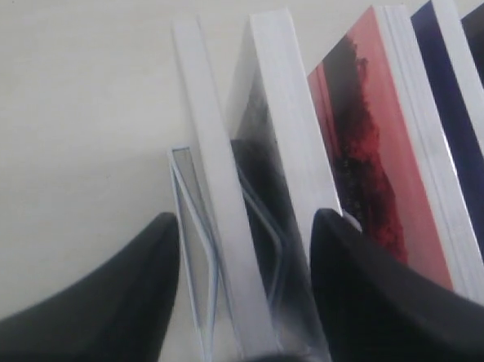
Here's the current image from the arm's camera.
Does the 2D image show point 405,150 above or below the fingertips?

In the 2D image, point 405,150 is above the fingertips.

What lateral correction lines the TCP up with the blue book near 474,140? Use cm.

Probably 10.0 centimetres to the right.

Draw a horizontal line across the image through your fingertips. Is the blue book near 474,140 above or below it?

The blue book near 474,140 appears above the fingertips in the image.

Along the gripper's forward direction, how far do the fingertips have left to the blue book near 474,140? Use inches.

Approx. 2.7 inches.

